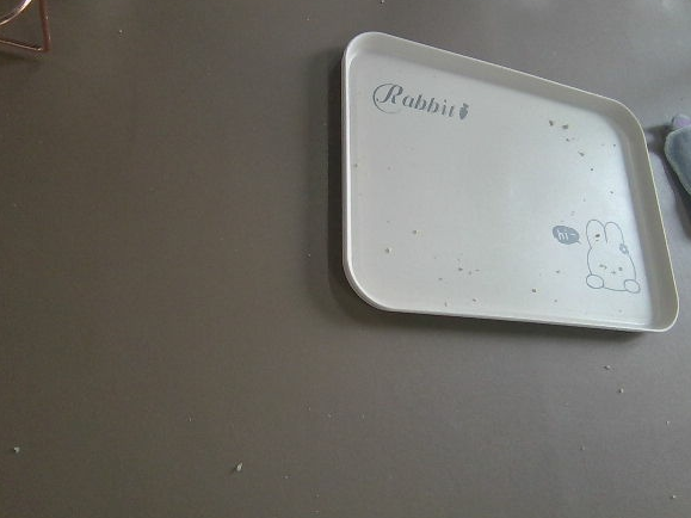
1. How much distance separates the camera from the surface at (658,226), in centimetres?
Its depth is about 50.2 cm.
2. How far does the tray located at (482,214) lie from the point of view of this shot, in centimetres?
Roughly 43.3 cm from the viewpoint.
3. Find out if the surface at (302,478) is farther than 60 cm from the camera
nope
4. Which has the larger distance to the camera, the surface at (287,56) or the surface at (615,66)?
That's the surface at (615,66).
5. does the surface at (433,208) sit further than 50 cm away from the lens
nope
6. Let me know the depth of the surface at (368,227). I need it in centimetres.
About 38.9 cm from the camera.
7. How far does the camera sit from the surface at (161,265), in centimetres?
It's roughly 32.7 cm from the lens.
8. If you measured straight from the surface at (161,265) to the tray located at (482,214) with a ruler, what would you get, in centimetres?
~24.3 cm
